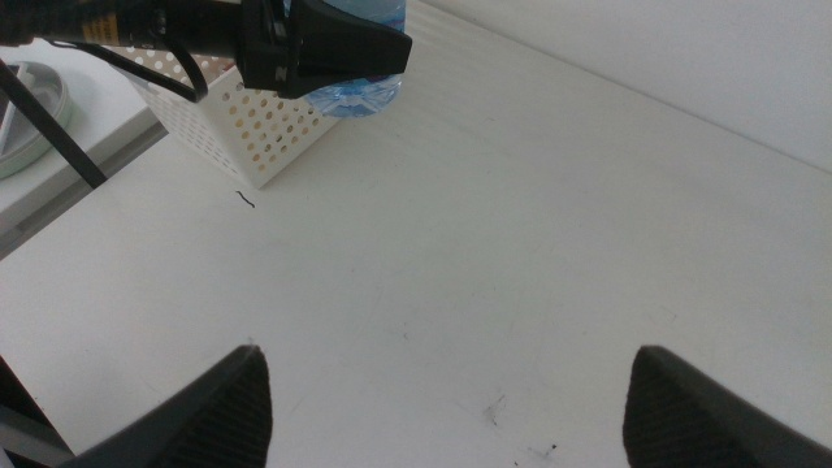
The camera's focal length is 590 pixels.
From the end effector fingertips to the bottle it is 23cm.
